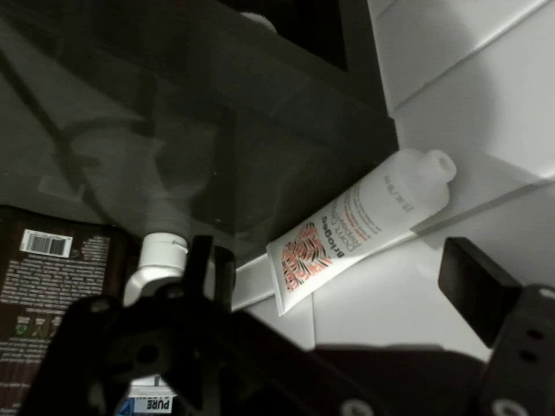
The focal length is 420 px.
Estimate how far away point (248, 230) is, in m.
0.257
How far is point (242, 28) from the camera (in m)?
0.183
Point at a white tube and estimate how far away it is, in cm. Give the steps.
Pixel: (357, 227)
Edge pixels: (337, 197), (377, 252)
Apparent size = √((377 − 337)² + (252 − 197)²) = 68 px
Actual size ≈ 3.1 cm
Distance from the camera = focal length × actual size / apparent size = 420 × 3.1 / 68 = 19.1 cm
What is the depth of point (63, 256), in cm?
23.6
